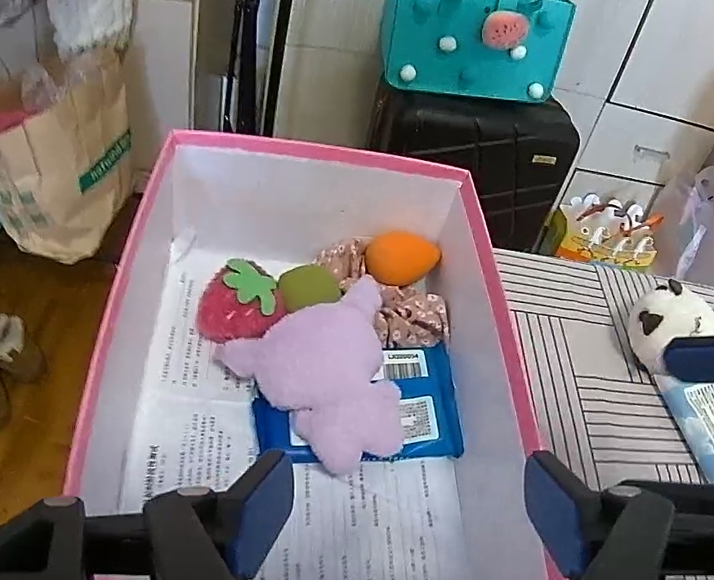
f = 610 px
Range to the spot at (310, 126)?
122.7 centimetres
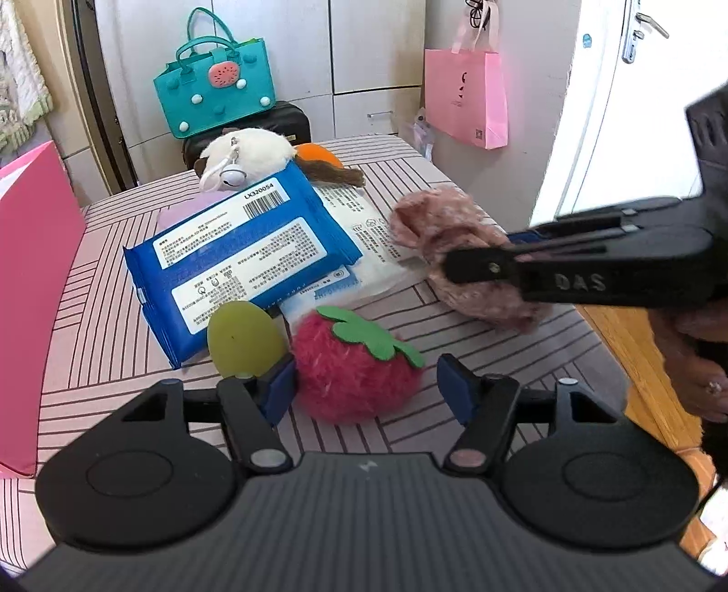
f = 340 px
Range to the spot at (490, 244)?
18.8 centimetres
